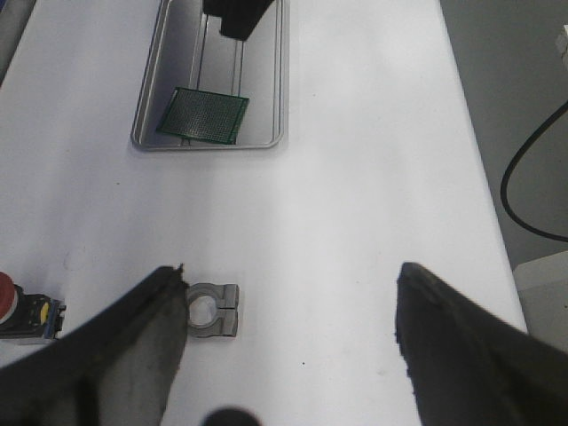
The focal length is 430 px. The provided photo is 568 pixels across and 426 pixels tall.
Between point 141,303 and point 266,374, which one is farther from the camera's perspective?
point 266,374

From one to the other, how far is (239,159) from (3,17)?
0.315 meters

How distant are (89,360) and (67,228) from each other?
35.0 centimetres

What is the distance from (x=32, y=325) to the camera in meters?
0.304

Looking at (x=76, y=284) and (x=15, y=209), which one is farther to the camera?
(x=15, y=209)

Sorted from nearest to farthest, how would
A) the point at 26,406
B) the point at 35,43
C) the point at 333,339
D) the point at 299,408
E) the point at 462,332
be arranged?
1. the point at 26,406
2. the point at 462,332
3. the point at 299,408
4. the point at 333,339
5. the point at 35,43

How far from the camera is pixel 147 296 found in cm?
9.6

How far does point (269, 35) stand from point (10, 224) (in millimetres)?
320

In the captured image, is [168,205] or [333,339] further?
[168,205]

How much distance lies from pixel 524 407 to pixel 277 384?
274 millimetres

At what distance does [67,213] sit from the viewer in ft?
1.282

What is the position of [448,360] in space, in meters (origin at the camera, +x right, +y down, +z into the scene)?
(0.033, 0.033, 0.087)

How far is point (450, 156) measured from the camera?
40.0cm

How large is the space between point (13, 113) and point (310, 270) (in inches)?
13.60

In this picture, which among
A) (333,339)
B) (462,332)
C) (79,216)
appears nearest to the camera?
(462,332)

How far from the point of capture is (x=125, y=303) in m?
0.093

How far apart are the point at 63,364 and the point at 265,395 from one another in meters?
0.268

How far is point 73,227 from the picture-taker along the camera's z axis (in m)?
0.383

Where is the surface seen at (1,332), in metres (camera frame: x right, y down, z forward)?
(-0.194, 0.095, 0.300)

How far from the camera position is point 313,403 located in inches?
12.07

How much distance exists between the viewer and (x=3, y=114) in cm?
45.0

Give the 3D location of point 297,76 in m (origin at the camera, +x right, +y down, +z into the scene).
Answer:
(0.014, -0.123, 0.458)

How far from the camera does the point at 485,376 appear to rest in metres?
0.074
